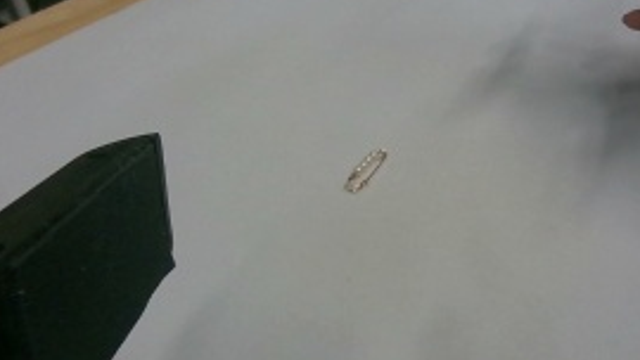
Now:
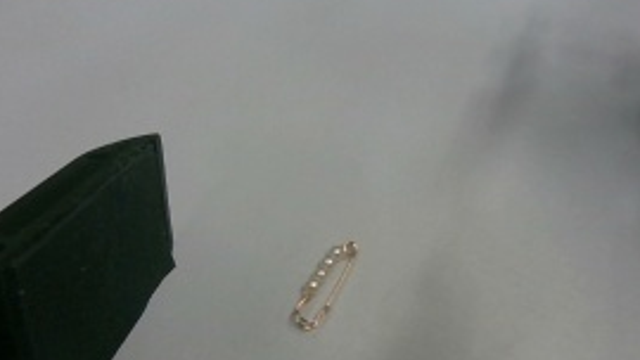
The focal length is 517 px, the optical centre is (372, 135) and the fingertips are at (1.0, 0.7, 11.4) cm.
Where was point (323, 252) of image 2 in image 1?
[365, 154]
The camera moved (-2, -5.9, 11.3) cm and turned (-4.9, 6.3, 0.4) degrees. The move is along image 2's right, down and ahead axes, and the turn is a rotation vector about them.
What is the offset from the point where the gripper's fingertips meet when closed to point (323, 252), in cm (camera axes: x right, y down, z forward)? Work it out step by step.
Same point in image 1: (365, 154)
Lens distortion: small
Corrected for the turn = (365, 154) rotated by (4.9, -6.3, -0.4) degrees = (308, 110)
Shift in y = 110 - 252 = -142 px
Pixels from centre = 110 - 135 = -25 px
Depth = (focal length × move down - pixels from centre × move ahead) / shift = (517 × (-5.9) - (-25) × 11.3) / (-142) = (-3050.3 - (-282.5)) / (-142) = -2767.8 / (-142) = 19.5 cm
Right of the camera = (x - centre x) × depth / focal length = (323 - 372) × 19.5 / 517 = -1.8 cm
Down from the camera = (y - centre y) × depth / focal length = (252 - 135) × 19.5 / 517 = 4.4 cm
Offset = (right, down, depth) - fingertips = (-1.8, 4.4, 19.5) - (1.0, 0.7, 11.4) = (-2.8, 3.7, 8.1) cm
If I closed now, would that point be between the fingertips? no
